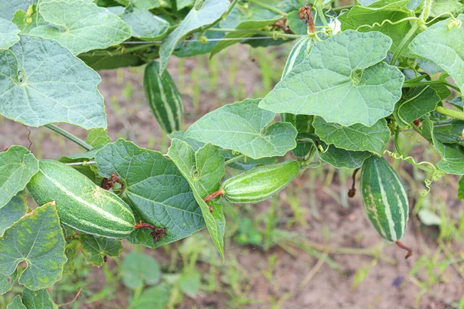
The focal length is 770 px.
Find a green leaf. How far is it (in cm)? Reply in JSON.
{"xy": [341, 81], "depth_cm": 57.0}
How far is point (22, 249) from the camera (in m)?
0.573
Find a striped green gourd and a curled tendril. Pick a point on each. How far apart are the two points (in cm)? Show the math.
Striped green gourd: pixel (299, 119), depth ≈ 63.6 cm
Curled tendril: pixel (422, 166), depth ≈ 63.6 cm
Offset across the image ≈ 10.9 cm
Depth offset = 63.6 − 63.6 = 0.0 cm
Distance = √(offset across the image² + depth offset²) = √(10.9² + 0.0²) = 10.9 cm
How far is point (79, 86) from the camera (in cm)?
59.8
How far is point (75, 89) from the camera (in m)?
0.597
